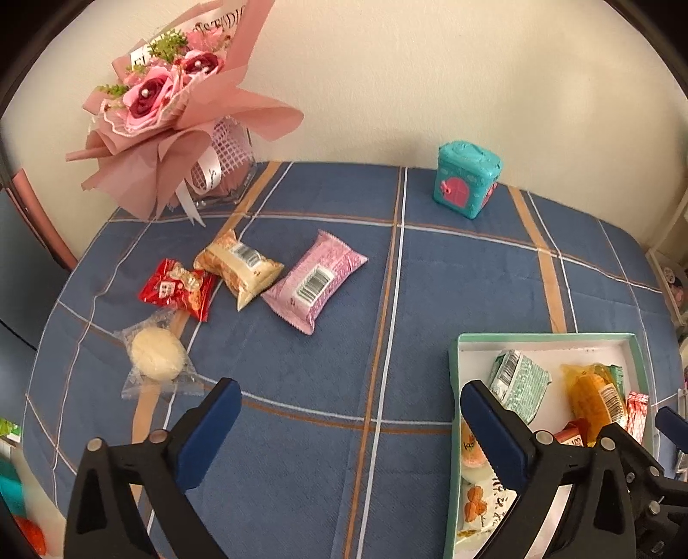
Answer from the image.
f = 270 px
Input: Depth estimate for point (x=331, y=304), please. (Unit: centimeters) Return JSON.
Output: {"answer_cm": 26.2}
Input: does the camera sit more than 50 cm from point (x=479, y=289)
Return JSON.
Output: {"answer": false}
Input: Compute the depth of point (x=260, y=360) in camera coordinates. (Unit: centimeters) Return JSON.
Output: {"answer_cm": 23.3}
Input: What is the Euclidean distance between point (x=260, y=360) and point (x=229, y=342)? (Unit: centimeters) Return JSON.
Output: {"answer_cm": 4.1}
